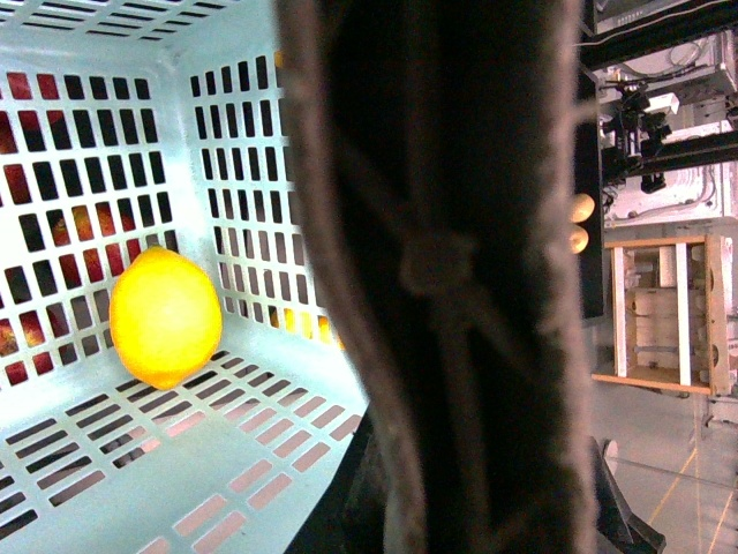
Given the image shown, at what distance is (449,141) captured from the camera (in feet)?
0.207

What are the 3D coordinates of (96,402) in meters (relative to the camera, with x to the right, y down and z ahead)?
(-0.173, 0.075, 0.290)

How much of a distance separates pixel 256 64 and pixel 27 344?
210mm

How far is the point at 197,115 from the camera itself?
30.7 cm

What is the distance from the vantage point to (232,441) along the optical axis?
0.843 ft

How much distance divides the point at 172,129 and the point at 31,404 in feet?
0.627

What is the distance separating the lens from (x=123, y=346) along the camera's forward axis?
0.276m

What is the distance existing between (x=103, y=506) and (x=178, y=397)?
3.14 inches

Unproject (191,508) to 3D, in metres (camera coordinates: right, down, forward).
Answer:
(-0.084, 0.107, 0.217)

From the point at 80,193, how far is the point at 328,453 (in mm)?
210

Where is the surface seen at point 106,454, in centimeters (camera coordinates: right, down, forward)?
(-14.3, 9.3, 24.9)

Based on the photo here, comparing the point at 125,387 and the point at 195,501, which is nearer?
the point at 195,501

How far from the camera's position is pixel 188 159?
31.8cm

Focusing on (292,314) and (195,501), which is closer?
(195,501)

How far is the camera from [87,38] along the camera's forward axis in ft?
0.823

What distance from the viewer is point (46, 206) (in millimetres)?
258

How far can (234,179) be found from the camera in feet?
0.980

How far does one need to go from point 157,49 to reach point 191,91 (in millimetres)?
30

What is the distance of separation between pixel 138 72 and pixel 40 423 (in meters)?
0.223

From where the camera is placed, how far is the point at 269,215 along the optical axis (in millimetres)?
290
